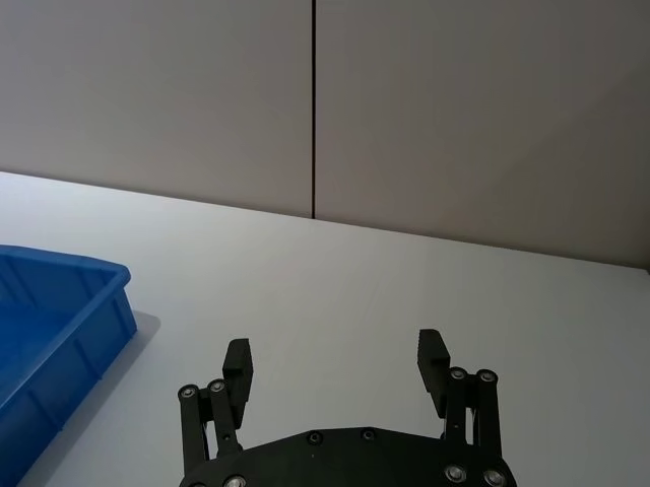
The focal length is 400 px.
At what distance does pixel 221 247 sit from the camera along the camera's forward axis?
0.507 metres

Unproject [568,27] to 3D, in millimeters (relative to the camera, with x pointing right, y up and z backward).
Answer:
(224, 198, -362)

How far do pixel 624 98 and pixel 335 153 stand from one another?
0.989ft

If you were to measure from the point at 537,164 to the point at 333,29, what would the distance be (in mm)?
268

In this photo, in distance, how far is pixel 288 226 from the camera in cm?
54.1

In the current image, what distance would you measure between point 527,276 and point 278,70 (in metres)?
0.376

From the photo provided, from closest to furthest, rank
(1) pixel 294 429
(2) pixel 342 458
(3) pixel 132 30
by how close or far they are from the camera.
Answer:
(2) pixel 342 458 → (1) pixel 294 429 → (3) pixel 132 30

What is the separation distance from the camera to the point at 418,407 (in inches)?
13.19

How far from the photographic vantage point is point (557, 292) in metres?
0.444

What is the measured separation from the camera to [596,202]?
450 millimetres

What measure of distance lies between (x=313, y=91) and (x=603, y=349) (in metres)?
0.406

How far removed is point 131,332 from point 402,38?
39.9 cm

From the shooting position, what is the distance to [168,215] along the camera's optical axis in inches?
22.00

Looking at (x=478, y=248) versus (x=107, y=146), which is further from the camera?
(x=107, y=146)

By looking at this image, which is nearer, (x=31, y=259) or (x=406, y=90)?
(x=31, y=259)

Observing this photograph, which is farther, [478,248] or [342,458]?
[478,248]

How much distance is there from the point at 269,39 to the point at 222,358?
0.343 metres

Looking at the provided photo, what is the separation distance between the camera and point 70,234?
523 mm

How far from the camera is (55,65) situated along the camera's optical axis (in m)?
0.528

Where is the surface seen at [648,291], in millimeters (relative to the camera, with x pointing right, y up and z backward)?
(362, -53, -441)

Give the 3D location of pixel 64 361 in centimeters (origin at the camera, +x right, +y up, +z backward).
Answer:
(-19.7, -9.0, -30.1)

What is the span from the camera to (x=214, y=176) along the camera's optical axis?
0.572 meters

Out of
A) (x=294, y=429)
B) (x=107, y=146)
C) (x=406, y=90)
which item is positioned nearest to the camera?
(x=294, y=429)
